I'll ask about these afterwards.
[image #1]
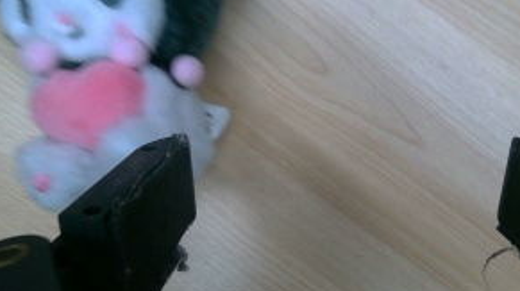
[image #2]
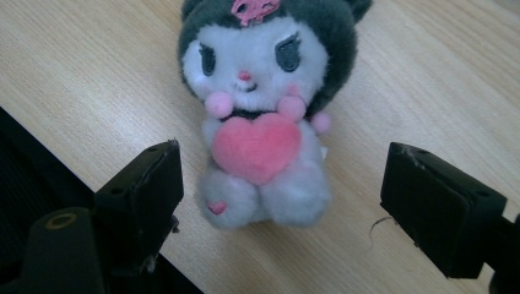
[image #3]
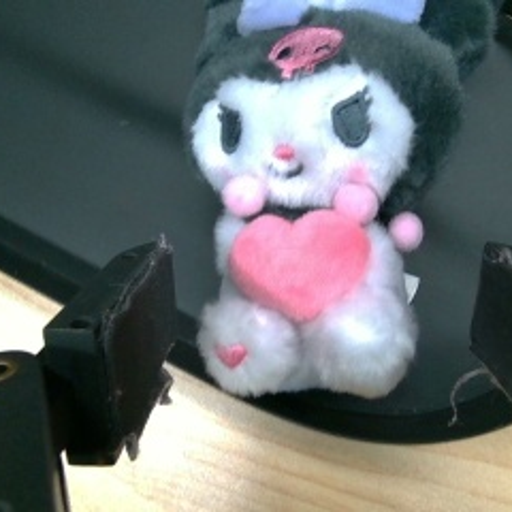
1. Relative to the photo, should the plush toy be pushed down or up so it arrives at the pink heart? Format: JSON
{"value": "down"}
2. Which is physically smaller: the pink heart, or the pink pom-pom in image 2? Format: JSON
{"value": "pink pom-pom"}
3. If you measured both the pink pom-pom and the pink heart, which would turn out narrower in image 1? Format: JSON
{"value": "pink pom-pom"}
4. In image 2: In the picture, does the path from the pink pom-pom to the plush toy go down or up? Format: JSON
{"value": "up"}
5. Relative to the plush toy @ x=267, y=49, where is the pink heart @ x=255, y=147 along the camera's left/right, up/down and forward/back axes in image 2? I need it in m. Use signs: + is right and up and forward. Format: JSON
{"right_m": -0.004, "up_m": -0.035, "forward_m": -0.002}
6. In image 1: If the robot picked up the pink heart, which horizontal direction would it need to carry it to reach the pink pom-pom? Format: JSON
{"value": "right"}
